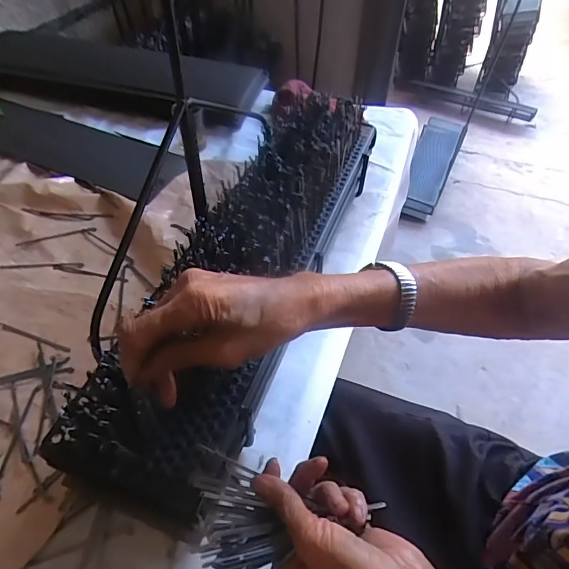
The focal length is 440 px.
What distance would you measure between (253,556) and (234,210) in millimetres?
329

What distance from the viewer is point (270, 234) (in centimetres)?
46.3

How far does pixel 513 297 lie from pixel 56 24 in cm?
148.2

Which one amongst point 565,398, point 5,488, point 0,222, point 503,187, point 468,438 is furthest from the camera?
point 503,187

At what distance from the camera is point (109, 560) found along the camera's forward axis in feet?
1.250

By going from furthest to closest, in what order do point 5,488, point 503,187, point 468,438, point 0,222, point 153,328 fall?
point 503,187
point 0,222
point 468,438
point 5,488
point 153,328

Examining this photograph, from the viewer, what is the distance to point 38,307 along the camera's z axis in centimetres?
56.1

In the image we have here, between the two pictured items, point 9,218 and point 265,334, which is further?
point 9,218

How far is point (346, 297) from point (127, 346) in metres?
0.155

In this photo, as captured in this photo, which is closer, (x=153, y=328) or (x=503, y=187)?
(x=153, y=328)

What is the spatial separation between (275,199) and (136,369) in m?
0.273

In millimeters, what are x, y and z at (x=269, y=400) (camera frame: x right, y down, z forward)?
(-17, 127, 478)

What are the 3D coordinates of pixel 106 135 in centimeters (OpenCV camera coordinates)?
(-35.2, -29.6, 86.6)

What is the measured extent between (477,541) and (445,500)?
0.043m

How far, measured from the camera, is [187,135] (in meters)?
0.468

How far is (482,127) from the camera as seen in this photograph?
2.015 m

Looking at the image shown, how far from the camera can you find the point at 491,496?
432mm

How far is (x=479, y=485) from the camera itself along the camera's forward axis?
442 millimetres

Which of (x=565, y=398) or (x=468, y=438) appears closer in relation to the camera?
(x=468, y=438)

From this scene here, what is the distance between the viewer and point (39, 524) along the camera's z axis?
15.55 inches

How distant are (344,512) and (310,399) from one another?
0.174m

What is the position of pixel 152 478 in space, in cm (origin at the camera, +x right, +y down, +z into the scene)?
(-10.6, 15.6, 35.2)

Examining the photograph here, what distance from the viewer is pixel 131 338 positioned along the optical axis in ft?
0.898
